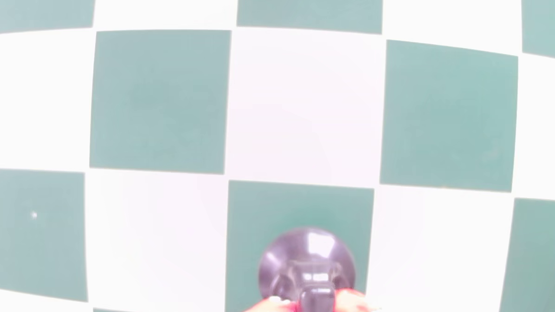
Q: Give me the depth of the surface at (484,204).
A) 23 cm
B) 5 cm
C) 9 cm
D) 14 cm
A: D
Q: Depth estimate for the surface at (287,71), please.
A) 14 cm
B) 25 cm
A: A
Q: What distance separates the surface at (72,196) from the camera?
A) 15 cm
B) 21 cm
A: A
